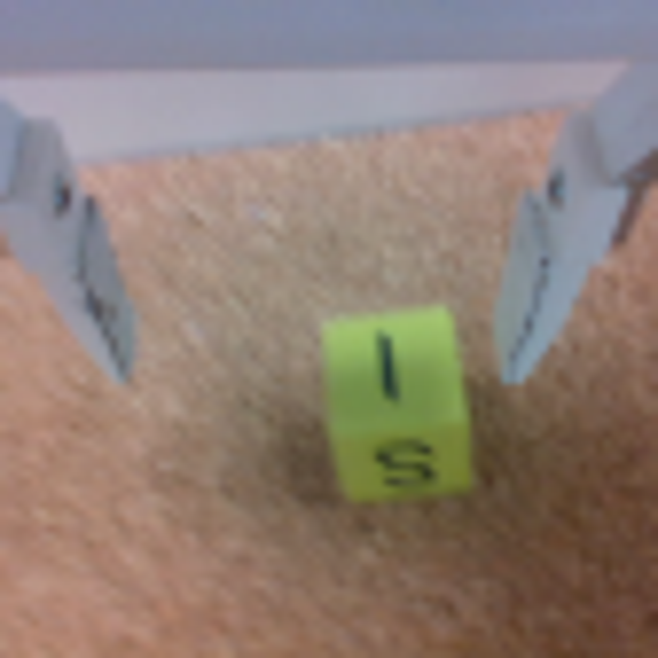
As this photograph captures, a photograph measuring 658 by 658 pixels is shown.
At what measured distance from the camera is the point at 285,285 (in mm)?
281

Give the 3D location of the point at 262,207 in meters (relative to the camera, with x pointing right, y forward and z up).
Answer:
(-0.028, 0.305, 0.046)

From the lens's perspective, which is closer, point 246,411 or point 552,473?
point 552,473

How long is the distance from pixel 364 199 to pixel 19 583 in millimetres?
168

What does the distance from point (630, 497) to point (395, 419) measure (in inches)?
2.78

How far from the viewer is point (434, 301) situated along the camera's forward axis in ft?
0.88

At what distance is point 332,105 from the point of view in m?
0.31

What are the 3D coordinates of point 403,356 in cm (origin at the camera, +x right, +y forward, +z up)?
(1.7, 20.8, -0.7)

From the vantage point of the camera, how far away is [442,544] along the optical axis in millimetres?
219

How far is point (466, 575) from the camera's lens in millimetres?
213

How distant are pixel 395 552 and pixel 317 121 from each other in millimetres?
172

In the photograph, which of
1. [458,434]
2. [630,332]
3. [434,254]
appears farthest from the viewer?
[434,254]

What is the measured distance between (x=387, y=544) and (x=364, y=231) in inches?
4.59

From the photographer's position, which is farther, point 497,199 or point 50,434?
point 497,199

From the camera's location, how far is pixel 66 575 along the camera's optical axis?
8.94 inches

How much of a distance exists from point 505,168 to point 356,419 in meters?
0.14

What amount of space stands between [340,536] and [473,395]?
2.28 inches

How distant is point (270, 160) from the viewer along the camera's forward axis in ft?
1.05

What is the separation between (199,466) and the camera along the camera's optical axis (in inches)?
9.54

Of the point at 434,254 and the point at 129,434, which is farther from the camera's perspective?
the point at 434,254

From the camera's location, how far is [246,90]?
307 millimetres

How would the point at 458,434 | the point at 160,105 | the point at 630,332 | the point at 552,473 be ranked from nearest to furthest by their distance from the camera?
the point at 458,434
the point at 552,473
the point at 630,332
the point at 160,105

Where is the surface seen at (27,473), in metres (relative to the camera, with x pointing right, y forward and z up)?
(-0.092, 0.248, -0.043)
